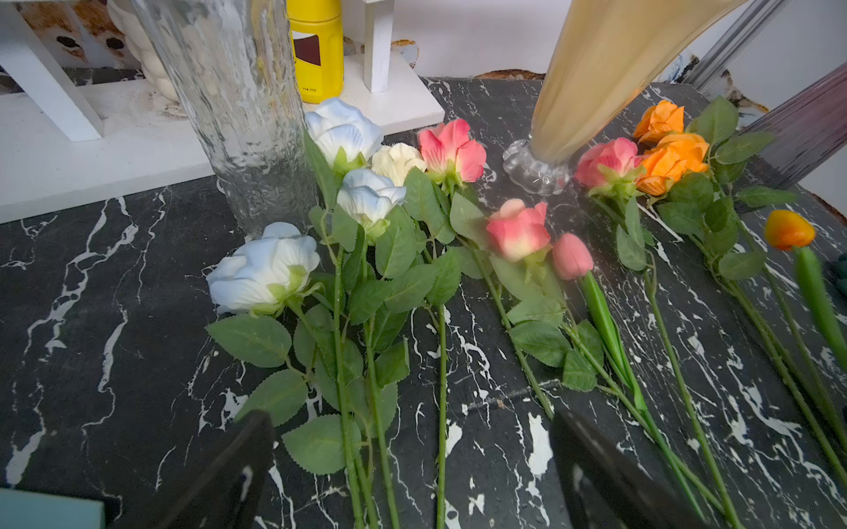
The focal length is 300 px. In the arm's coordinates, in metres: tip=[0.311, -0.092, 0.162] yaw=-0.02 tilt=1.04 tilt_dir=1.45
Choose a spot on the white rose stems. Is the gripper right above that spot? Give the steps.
White rose stems: pixel (366, 412)
Spot straight below the gripper: (378, 444)
Gap right in the picture ≈ -0.009 m
Gap up in the picture ≈ 0.021 m
Picture right, in the arm's axes = (cos(yaw), sin(yaw)) = (cos(-0.02), sin(-0.02)) = (1.000, -0.020)
Picture up, in the arm's axes = (-sin(yaw), cos(yaw)) = (0.020, 1.000)
Move = gap right × picture right + gap up × picture up = -0.009 × (1.000, -0.020) + 0.021 × (0.020, 1.000) = (-0.009, 0.021) m
New position = tip + move = (0.311, -0.092) + (-0.009, 0.021) = (0.302, -0.071) m
Length of the move = √((-0.009)² + 0.021²) = 0.023 m
Lined up (within 0.02 m)? 0.023 ≥ 0.02, so no
